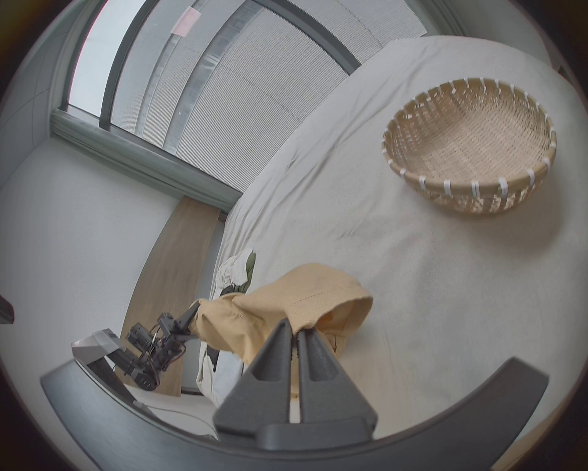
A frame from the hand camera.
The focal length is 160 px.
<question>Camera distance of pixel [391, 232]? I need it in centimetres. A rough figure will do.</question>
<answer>24 centimetres</answer>
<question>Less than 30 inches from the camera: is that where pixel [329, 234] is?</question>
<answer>Yep</answer>
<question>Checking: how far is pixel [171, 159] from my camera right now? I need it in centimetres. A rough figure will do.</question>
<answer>108 centimetres</answer>
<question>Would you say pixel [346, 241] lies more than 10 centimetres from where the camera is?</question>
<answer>Yep</answer>
